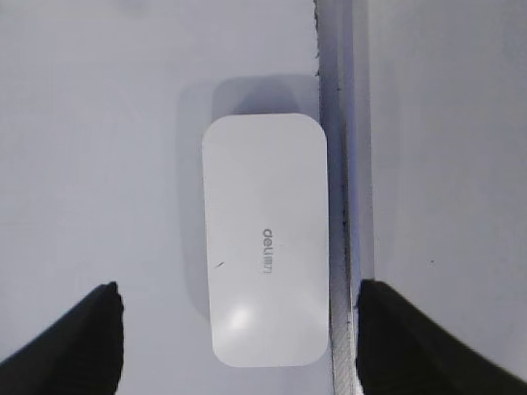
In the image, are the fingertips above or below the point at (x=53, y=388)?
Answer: In the image, the fingertips are above the point at (x=53, y=388).
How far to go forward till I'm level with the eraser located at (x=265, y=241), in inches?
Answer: About 4.3 inches, forward only.
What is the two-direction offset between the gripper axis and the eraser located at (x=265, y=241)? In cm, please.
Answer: Move the gripper 1.5 centimeters right and 3.8 centimeters down.
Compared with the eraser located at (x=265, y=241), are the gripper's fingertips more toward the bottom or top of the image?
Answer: The gripper's fingertips are closer to the bottom edge than the eraser located at (x=265, y=241).
